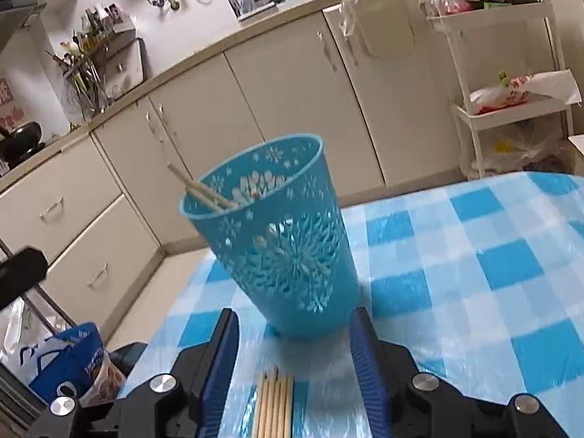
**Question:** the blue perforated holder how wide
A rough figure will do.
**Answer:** 4 in

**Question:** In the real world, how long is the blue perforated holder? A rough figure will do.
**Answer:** 7 in

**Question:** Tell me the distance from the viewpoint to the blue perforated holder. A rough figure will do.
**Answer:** 10 in

